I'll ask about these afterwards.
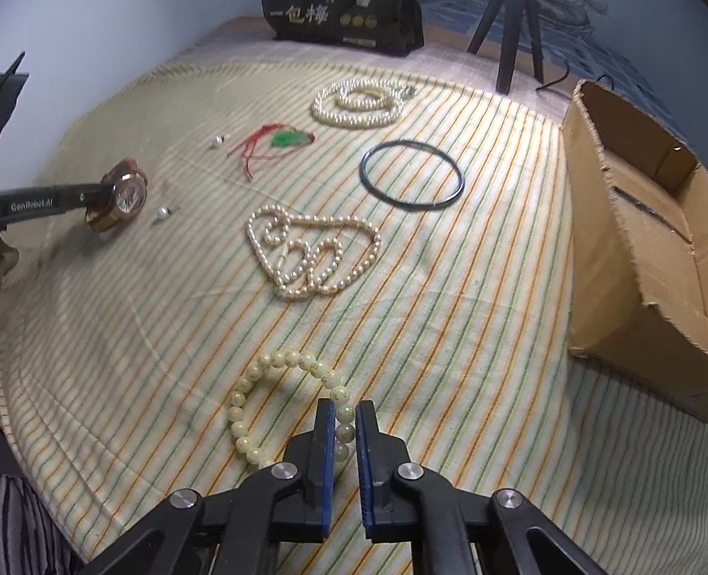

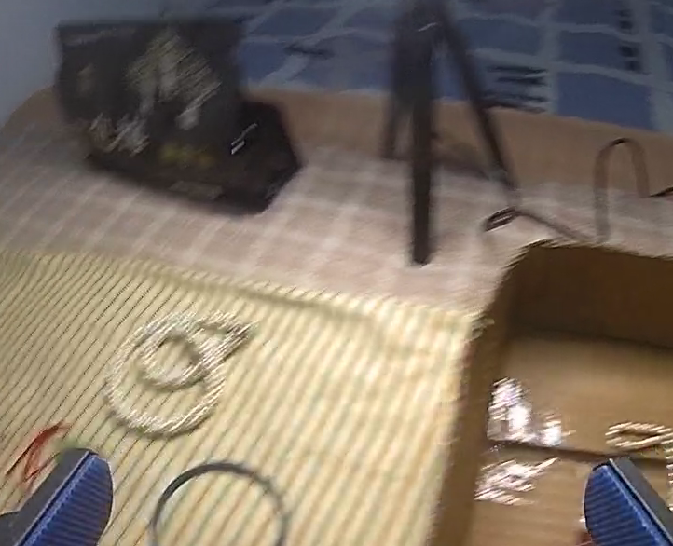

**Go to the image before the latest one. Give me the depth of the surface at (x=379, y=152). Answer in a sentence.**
The estimated depth of the surface at (x=379, y=152) from the camera is 21.9 cm.

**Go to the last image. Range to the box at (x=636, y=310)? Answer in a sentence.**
The distance from the camera to the box at (x=636, y=310) is 28.9 cm.

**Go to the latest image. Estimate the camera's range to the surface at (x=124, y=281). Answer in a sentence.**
Seen from the camera, the surface at (x=124, y=281) lies at a depth of 39.7 cm.

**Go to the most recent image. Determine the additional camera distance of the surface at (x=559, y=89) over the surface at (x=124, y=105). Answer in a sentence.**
The surface at (x=559, y=89) sits deeper in the scene than the surface at (x=124, y=105), by 12.1 cm.

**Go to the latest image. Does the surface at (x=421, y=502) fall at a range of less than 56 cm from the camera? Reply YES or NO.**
YES.

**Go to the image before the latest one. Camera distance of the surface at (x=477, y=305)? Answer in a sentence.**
The z-distance from the camera to the surface at (x=477, y=305) is 15.8 cm.

